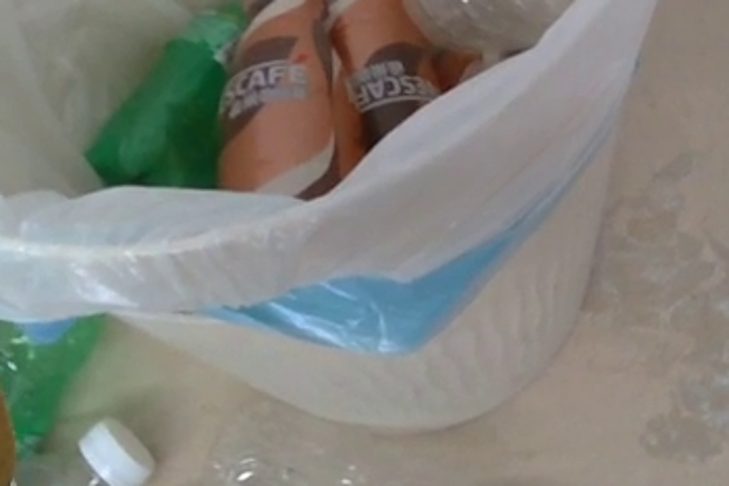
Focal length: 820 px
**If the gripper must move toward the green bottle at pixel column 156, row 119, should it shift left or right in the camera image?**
left

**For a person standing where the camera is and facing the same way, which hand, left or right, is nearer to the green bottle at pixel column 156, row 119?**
left

